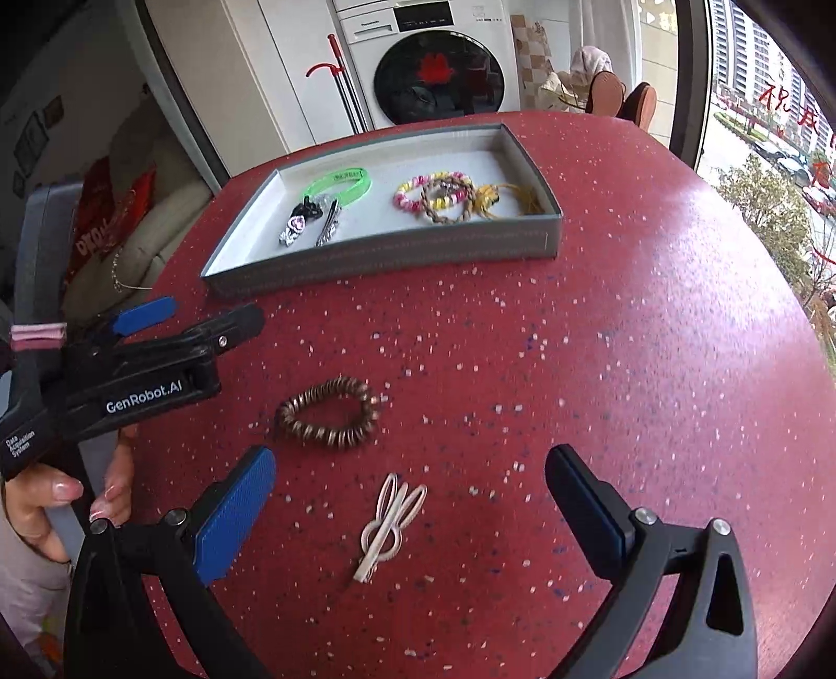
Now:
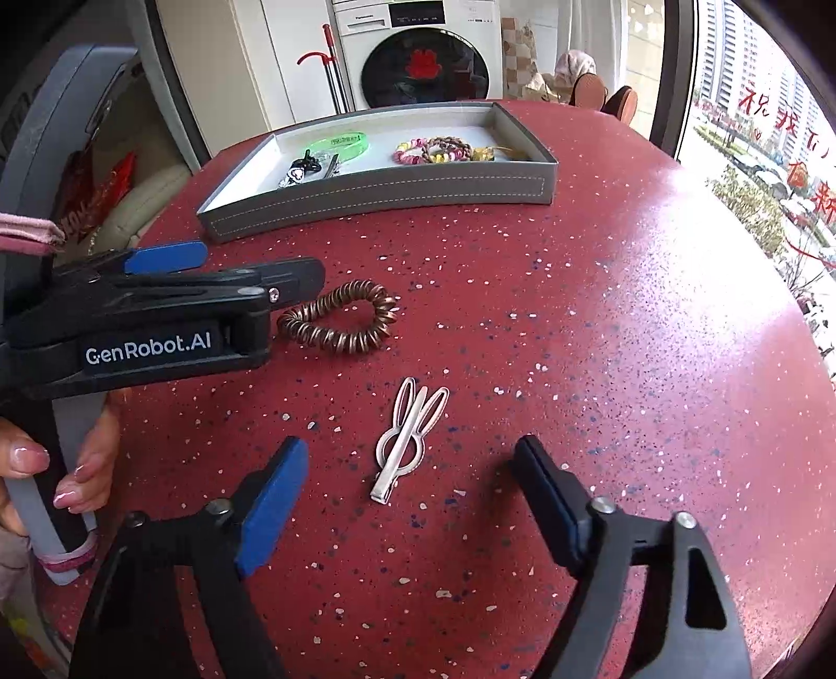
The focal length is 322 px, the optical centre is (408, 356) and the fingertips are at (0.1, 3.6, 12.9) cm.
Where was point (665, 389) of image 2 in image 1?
[648, 485]
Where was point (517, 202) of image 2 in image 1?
[519, 258]
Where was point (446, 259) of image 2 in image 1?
[438, 338]
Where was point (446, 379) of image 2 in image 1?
[425, 477]
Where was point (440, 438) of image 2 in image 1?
[416, 529]
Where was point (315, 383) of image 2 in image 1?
[312, 470]
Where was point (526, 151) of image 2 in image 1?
[534, 189]
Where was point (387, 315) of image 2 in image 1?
[372, 415]
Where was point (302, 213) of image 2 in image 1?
[300, 278]
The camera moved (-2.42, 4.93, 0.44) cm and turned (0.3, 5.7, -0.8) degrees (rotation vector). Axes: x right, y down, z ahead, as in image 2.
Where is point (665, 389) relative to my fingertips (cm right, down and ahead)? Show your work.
Match in image 1: (648, 485)
Lens distortion: too large to triangulate
Depth by eye ≈ 12.4 cm
Right of the camera ≈ 13.0 cm
Down from the camera ≈ 1.6 cm
From the fingertips = (right, down, depth) - fingertips = (13.0, 1.6, 12.4) - (0.1, 3.6, 12.9) = (12.9, -2.0, -0.5) cm
Between the fingers? no
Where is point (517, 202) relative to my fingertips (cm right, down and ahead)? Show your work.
Match in image 1: (519, 258)
Lens distortion: too large to triangulate
Depth by eye ≈ 21.2 cm
Right of the camera ≈ 8.2 cm
Down from the camera ≈ -11.6 cm
From the fingertips = (right, down, depth) - fingertips = (8.2, -11.6, 21.2) - (0.1, 3.6, 12.9) = (8.1, -15.2, 8.3) cm
Between the fingers? no
